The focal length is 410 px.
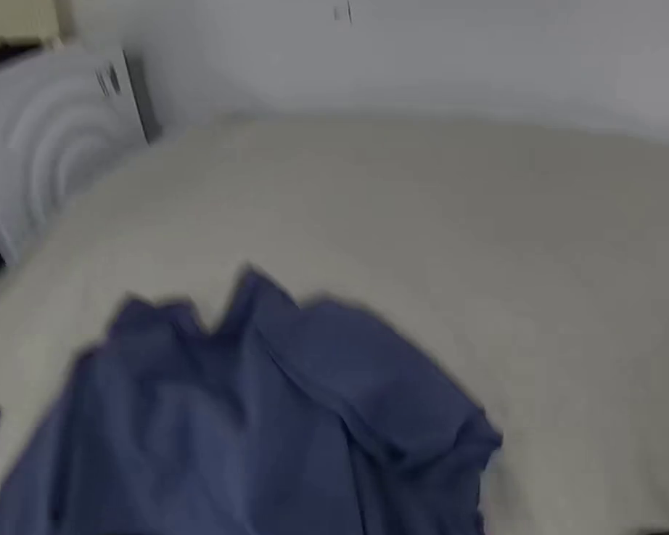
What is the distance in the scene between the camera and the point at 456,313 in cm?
34.4

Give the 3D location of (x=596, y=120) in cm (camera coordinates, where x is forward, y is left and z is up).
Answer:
(80.3, -59.0, 37.0)

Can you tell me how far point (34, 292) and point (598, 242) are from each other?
28.08 inches

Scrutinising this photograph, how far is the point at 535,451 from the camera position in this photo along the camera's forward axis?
23.4 centimetres

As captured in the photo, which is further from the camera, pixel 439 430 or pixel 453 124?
pixel 453 124

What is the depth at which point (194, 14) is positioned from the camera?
101.6 centimetres

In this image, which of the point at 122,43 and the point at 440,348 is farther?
the point at 122,43

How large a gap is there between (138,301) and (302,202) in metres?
0.239

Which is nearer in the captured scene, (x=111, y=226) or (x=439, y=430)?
(x=439, y=430)

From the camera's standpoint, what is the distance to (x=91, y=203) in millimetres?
656

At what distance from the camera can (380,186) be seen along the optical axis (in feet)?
1.786

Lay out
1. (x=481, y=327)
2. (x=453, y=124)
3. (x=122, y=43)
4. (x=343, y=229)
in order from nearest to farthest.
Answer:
(x=481, y=327) < (x=343, y=229) < (x=453, y=124) < (x=122, y=43)

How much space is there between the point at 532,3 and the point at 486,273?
853 millimetres

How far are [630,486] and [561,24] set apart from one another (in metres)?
1.044

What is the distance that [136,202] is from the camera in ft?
2.027

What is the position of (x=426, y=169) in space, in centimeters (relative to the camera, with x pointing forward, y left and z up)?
(57.7, -12.8, 14.4)

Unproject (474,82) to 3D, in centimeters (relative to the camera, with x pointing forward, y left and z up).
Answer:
(97.4, -34.2, 49.4)

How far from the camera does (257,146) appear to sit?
72.6cm

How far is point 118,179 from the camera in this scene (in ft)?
2.362

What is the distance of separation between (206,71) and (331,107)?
465 mm

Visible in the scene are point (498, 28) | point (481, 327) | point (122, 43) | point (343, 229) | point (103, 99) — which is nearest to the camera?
point (481, 327)

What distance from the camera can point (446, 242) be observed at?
1.407 feet

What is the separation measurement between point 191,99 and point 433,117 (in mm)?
782
